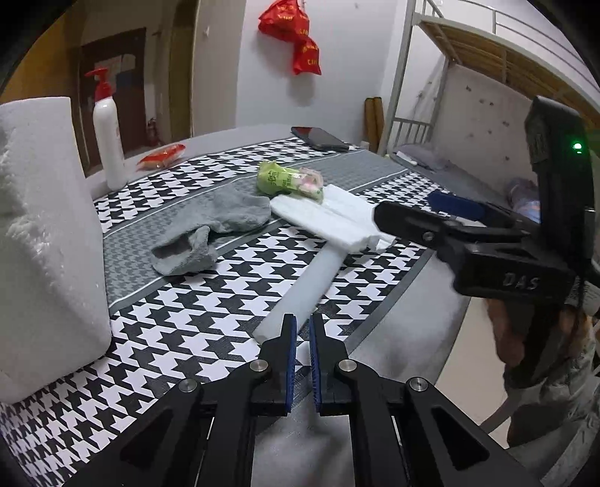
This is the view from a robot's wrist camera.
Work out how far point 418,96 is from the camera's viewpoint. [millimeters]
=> 1582 mm
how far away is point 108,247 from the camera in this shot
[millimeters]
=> 176 mm
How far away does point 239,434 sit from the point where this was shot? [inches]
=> 1.7 in
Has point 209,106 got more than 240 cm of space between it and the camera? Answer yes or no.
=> No
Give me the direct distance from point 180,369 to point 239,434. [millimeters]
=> 94 mm
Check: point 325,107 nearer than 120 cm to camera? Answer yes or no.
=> No
